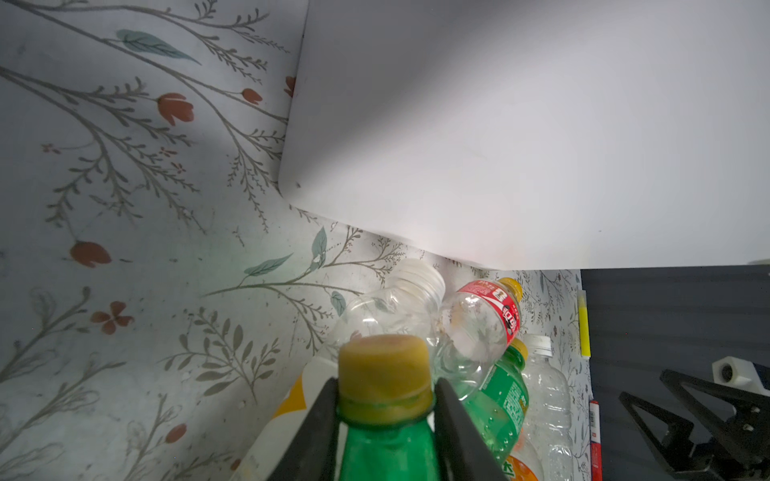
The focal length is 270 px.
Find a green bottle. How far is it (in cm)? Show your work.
Location: (386, 395)
Edges: (338, 409), (432, 407)
Size in pixels = sqrt((432 - 338)^2 + (409 - 407)^2) = 94 px
True size: about 2.7 cm
Distance from the camera = focal length * true size / size in pixels = 270 * 2.7 / 94 = 7.8 cm
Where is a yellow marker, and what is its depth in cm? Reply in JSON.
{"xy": [581, 293], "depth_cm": 59.3}
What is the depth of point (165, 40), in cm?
13.8
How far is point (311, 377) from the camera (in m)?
0.14
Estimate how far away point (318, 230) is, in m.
0.18
